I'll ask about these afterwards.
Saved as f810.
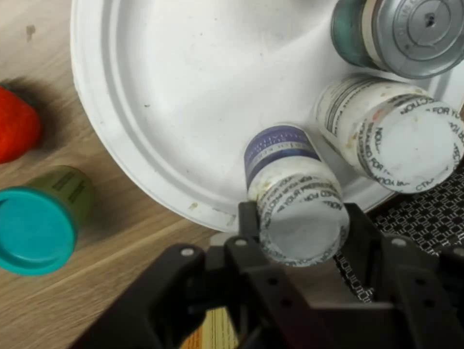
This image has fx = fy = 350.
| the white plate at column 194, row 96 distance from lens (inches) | 8.4 |
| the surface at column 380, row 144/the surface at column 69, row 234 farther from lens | surface at column 69, row 234 |
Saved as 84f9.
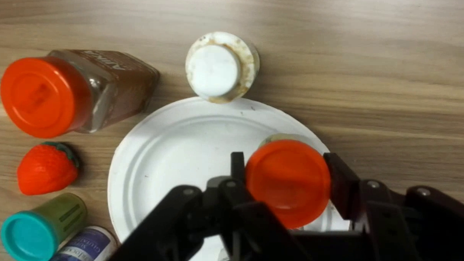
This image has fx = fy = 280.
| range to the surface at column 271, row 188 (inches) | 6.2 |
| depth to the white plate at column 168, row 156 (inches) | 10.3 |
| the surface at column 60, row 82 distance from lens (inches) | 5.8 |
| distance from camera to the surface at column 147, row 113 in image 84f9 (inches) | 10.2 |
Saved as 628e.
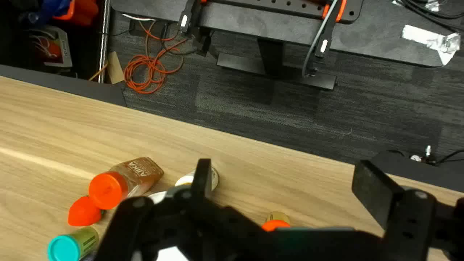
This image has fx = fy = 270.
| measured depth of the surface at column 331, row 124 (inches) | 53.4 |
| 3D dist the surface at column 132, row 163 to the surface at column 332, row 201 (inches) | 11.2 |
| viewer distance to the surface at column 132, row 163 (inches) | 14.5 |
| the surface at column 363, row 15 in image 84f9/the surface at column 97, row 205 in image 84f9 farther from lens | surface at column 97, row 205 in image 84f9 |
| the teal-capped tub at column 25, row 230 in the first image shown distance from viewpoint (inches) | 7.5 |
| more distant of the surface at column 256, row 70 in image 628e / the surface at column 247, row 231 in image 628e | surface at column 256, row 70 in image 628e |
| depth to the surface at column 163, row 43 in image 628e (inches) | 59.2 |
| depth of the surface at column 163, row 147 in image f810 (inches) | 8.4 |
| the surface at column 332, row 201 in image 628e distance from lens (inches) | 14.8 |
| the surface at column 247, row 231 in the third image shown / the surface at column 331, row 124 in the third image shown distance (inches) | 53.7 |
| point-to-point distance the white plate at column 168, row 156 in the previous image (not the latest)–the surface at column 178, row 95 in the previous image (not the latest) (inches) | 2.3 |
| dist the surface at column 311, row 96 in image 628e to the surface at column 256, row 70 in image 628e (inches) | 12.4 |
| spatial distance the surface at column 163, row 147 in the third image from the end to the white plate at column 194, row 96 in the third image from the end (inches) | 1.4 |
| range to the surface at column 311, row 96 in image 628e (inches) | 53.7 |
